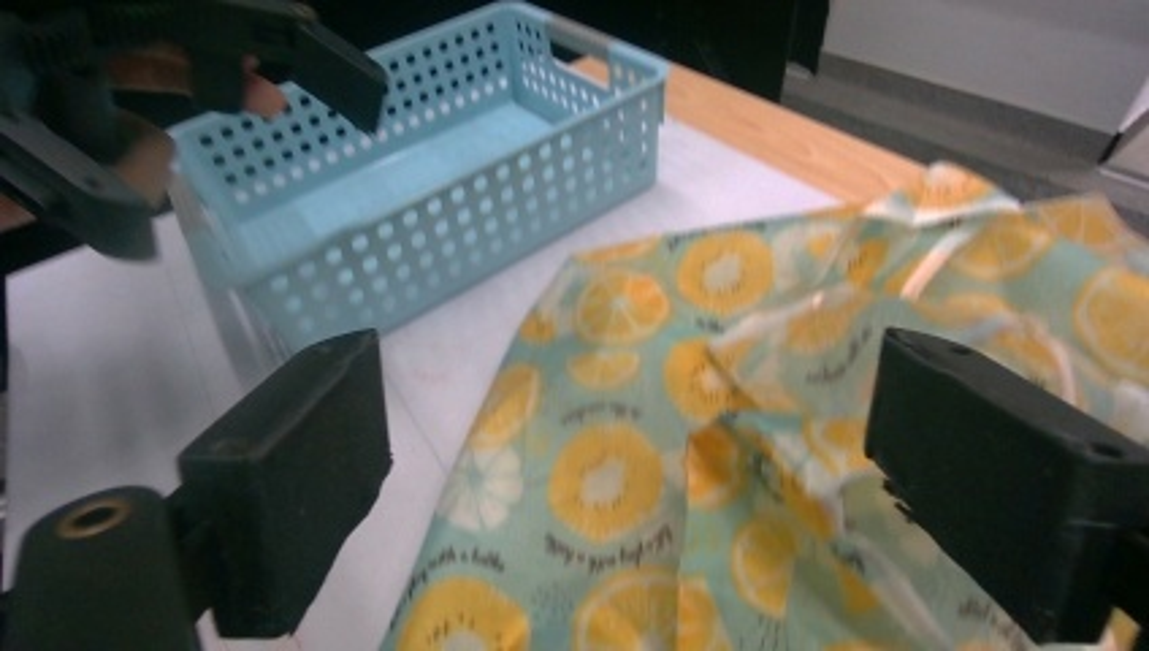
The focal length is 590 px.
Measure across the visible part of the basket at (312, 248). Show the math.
True size ≈ 28.0 cm
Opposite edges: (197, 261), (662, 81)
Size in pixels = √((662 - 197)² + (261 - 81)²) = 499 px
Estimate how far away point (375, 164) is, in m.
0.496
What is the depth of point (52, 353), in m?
0.389
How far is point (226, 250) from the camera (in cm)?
33.5
